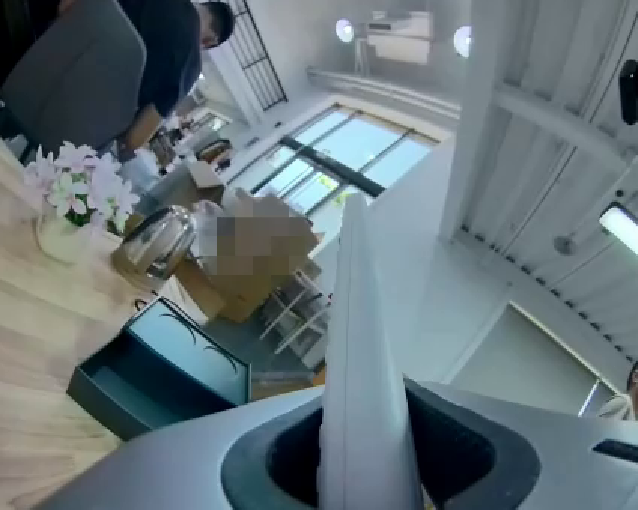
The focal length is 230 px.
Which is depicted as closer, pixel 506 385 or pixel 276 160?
pixel 506 385

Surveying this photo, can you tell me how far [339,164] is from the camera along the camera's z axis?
14.942ft

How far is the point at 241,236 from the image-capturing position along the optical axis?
204.3cm

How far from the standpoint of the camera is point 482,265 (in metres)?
2.508

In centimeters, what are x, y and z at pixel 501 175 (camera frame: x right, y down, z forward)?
(168.1, -80.4, 168.2)

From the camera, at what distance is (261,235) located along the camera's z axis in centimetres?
196.9

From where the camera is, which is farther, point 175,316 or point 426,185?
point 426,185

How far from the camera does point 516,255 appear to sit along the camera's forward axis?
6.995 ft

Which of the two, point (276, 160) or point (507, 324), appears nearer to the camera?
point (507, 324)

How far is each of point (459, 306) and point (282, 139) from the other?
221.98 inches

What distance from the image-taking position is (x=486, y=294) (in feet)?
7.680

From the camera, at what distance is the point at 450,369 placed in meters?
2.119

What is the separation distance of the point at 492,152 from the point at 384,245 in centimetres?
179.8

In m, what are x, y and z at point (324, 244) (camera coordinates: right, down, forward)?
(0.079, -0.166, 3.614)

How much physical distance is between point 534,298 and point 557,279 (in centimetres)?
42.5

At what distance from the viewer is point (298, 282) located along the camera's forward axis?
7.655ft

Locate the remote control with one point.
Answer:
(369, 456)

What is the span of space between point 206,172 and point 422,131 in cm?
440.2
